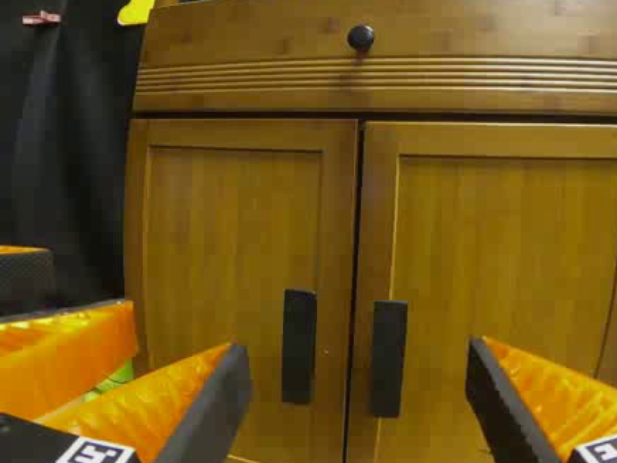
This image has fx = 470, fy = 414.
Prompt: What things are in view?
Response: A wooden cabinet, a dark curtain or cloth, and orange and black gripper parts with printed markers are in view.

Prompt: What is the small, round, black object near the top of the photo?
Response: A drawer knob.

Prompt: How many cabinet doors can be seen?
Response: Two doors.

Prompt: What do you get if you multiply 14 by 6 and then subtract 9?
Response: Multiplying 14 by 6 gives 84, and subtracting 9 leaves 75.

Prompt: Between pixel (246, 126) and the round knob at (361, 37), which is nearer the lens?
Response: the round knob at (361, 37)

